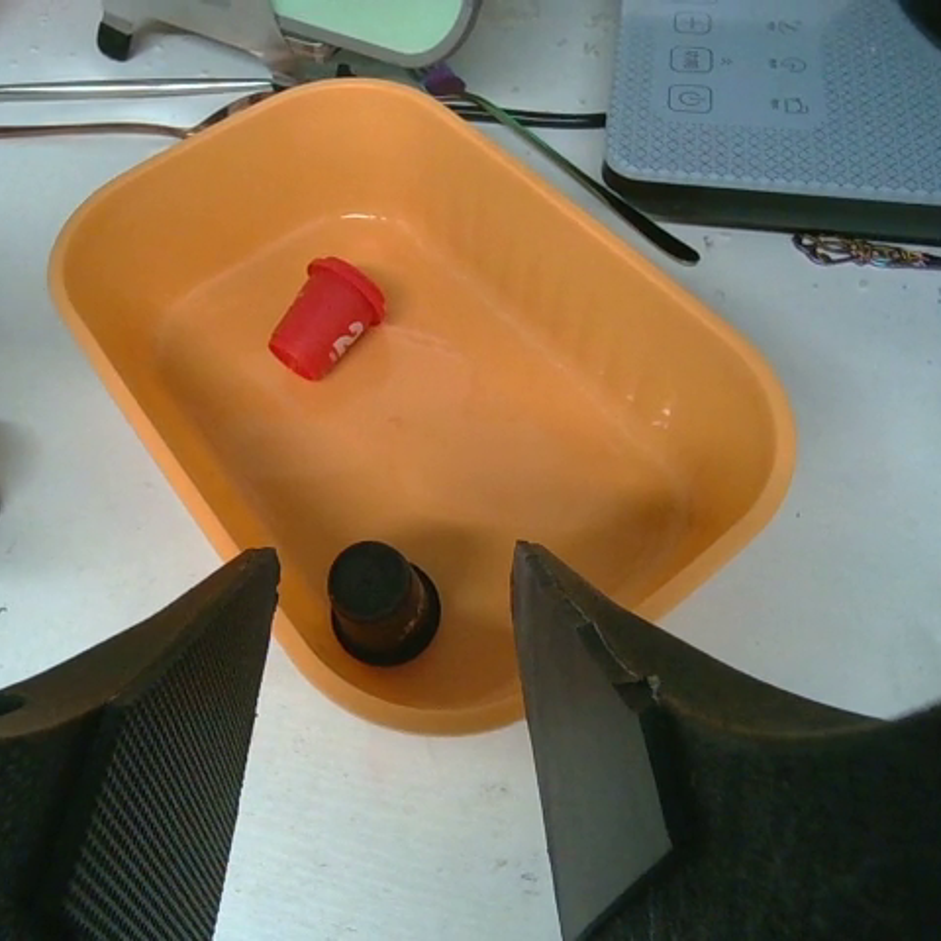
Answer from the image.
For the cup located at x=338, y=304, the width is 28 mm.
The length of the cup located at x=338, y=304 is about 47 mm.
